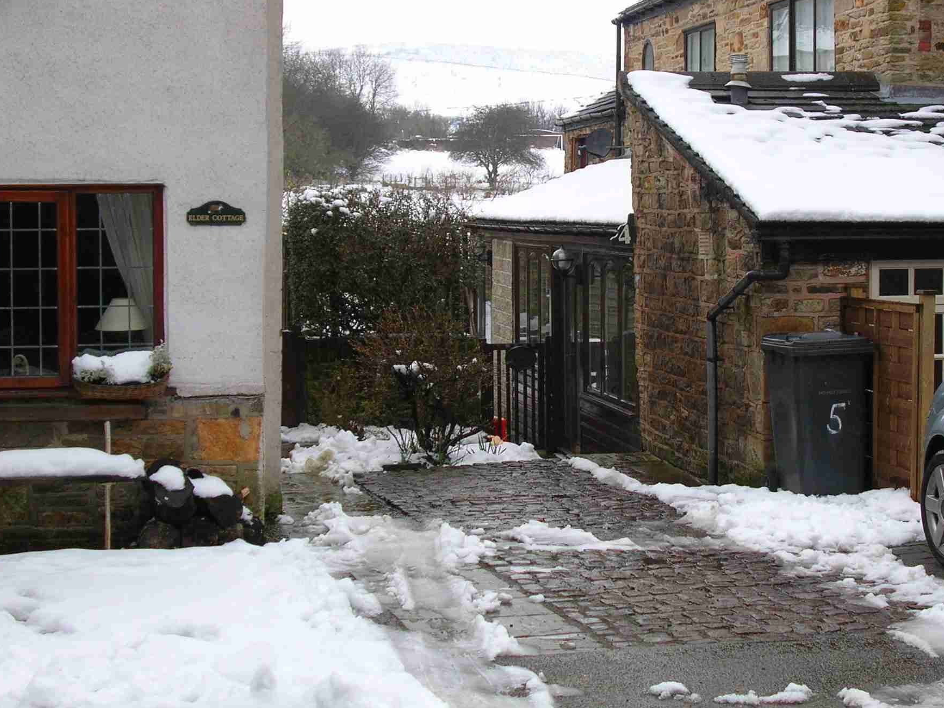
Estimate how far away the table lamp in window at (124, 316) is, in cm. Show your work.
Edge pixels: (95, 326), (146, 325)
True size: about 33.2 cm
Apparent size = sqrt((146 - 95)^2 + (326 - 325)^2) = 51 px
Focal length: about 1310 px
Depth = focal length * true size / apparent size = 1310 * 33.2 / 51 = 852.8 cm
